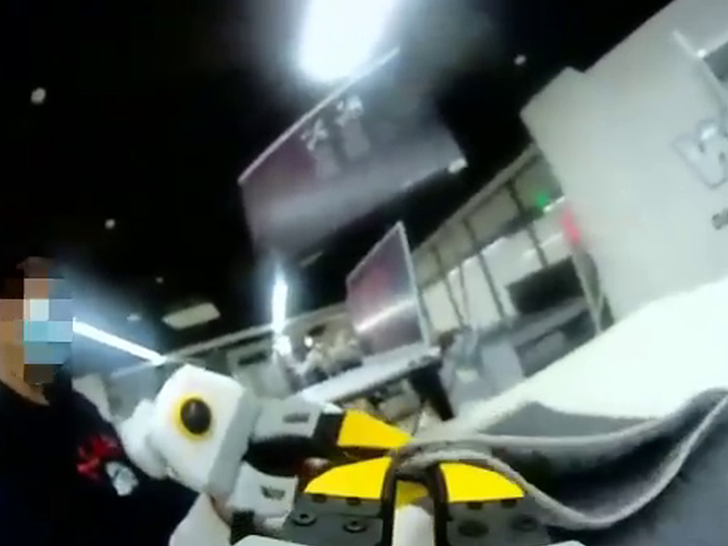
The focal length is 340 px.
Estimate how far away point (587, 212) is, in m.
2.435
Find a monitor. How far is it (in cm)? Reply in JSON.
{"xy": [385, 298], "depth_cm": 70.0}
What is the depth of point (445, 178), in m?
0.590
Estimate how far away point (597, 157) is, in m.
2.235
